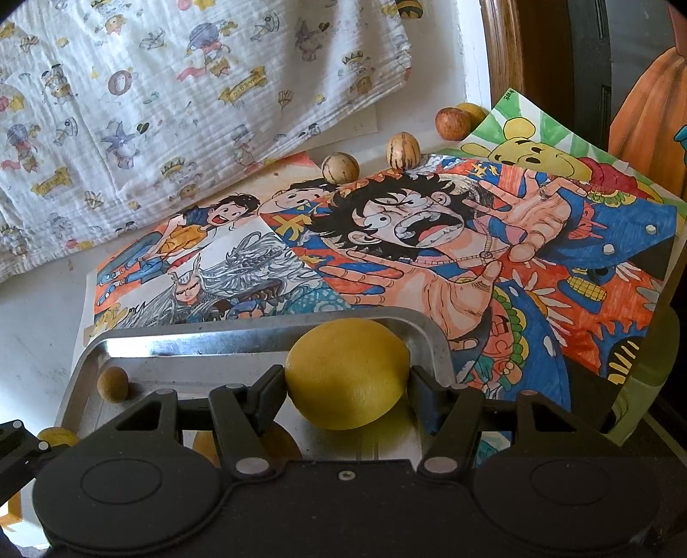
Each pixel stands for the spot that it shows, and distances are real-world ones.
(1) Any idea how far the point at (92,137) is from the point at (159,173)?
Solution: 12.0 cm
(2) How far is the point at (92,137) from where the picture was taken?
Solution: 28.7 cm
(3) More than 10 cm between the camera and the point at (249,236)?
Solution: yes
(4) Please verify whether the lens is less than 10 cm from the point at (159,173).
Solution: no
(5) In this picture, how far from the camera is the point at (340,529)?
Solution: 4.1 cm
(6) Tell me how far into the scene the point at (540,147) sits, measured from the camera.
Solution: 41.0 cm
